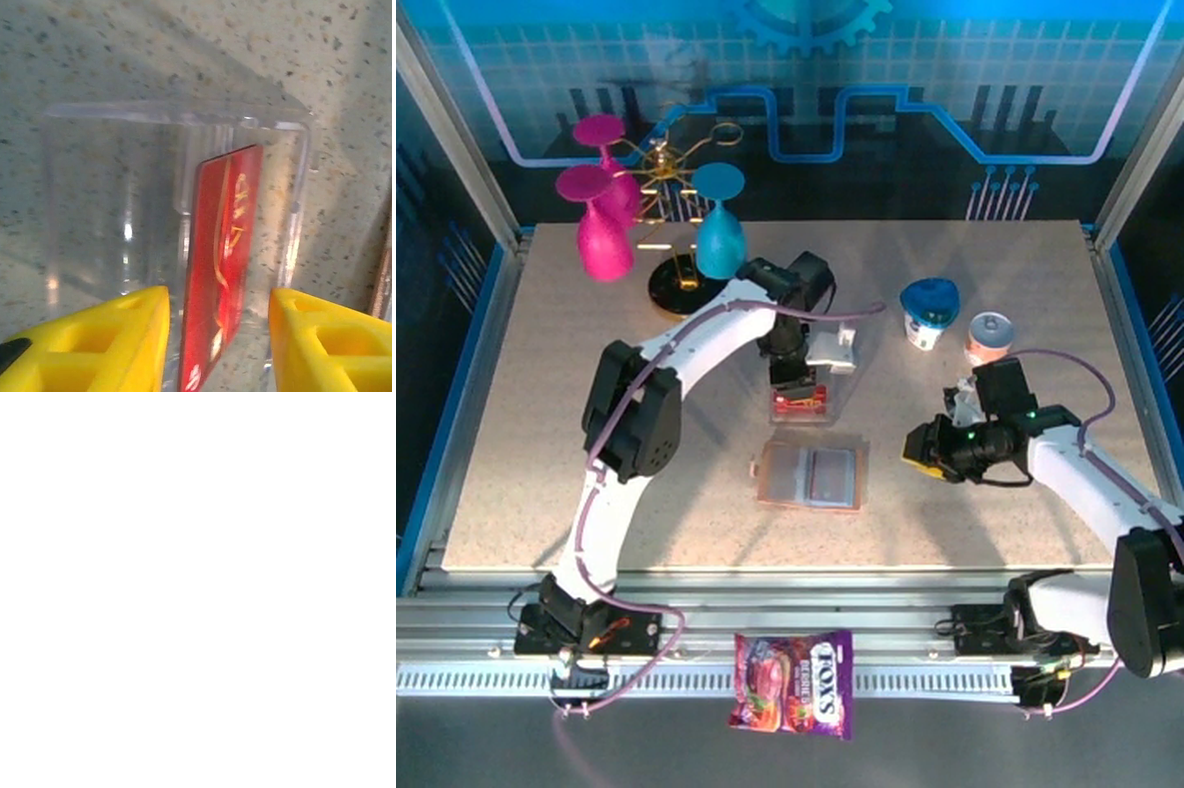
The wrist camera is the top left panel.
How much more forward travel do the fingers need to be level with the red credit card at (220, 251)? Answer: Looks like 24 millimetres.
